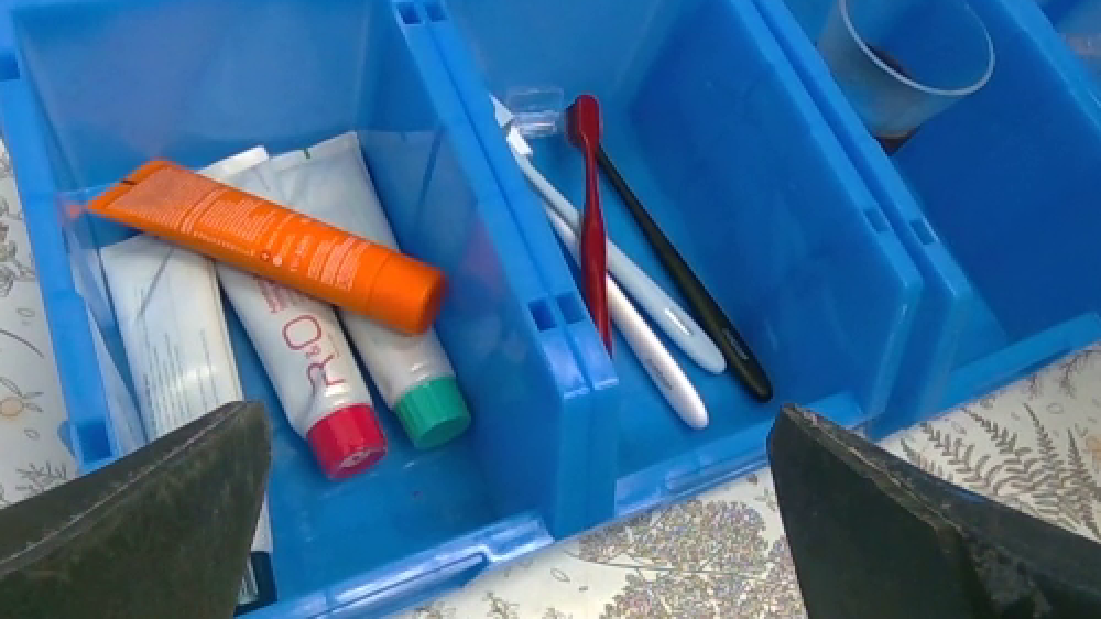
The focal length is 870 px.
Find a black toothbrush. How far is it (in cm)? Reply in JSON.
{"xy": [710, 313], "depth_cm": 42.9}
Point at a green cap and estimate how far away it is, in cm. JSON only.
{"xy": [430, 413], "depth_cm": 34.9}
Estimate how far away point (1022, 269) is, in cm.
46.3
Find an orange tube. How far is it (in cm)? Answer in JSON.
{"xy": [254, 236], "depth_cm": 34.5}
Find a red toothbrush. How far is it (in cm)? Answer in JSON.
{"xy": [582, 117], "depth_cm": 43.3}
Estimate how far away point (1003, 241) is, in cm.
46.8
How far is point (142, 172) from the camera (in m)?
0.38
